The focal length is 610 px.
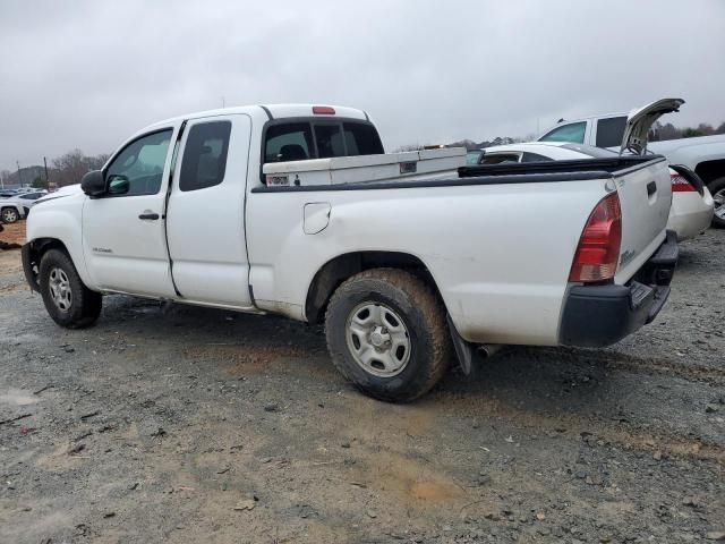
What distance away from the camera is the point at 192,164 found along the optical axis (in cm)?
475

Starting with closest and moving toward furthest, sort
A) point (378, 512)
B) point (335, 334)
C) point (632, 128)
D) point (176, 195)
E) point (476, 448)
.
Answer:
point (378, 512)
point (476, 448)
point (335, 334)
point (176, 195)
point (632, 128)

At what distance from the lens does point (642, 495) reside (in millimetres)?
2850

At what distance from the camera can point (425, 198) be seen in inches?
137

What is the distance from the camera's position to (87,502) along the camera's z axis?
303 cm

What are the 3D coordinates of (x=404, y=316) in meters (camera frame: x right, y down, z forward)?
(0.25, 0.27, 3.67)

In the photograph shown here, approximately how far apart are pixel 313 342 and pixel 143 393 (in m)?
1.49

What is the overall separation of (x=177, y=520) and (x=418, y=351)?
160cm

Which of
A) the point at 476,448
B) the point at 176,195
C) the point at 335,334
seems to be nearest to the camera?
the point at 476,448

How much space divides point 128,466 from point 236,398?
0.96 meters

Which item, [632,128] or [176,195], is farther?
[632,128]

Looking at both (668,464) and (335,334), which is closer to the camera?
(668,464)

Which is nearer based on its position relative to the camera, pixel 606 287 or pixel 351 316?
pixel 606 287

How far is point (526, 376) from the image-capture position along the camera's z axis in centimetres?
430

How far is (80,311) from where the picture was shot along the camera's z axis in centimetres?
595

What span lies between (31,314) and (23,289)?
2198 millimetres

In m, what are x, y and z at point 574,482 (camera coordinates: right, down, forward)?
(1.04, 1.03, 3.00)

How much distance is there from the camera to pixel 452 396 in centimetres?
406

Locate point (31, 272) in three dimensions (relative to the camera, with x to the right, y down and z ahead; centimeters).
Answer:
(-344, 1, 636)

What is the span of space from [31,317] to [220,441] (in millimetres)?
4402

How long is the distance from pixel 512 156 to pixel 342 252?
5358mm

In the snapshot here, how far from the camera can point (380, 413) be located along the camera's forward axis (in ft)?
12.6

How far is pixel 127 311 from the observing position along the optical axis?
22.4 ft
